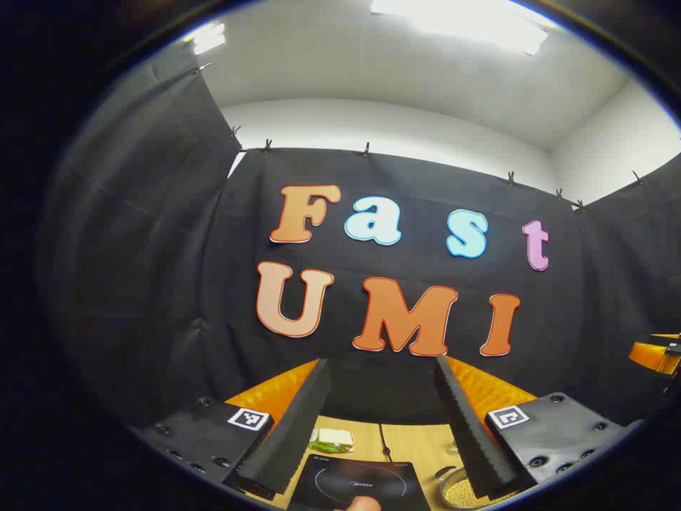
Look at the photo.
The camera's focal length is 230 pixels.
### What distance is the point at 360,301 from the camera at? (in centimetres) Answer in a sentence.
The point at 360,301 sits 82.1 centimetres from the camera.

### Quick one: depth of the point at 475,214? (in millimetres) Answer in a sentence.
The point at 475,214 has a depth from the camera of 865 millimetres.

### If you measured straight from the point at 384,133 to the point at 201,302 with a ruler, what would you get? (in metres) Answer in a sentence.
As the crow flies, the point at 384,133 to the point at 201,302 is 2.176 metres.

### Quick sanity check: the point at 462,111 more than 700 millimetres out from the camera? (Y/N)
Y.

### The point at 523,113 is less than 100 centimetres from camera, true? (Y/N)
N.

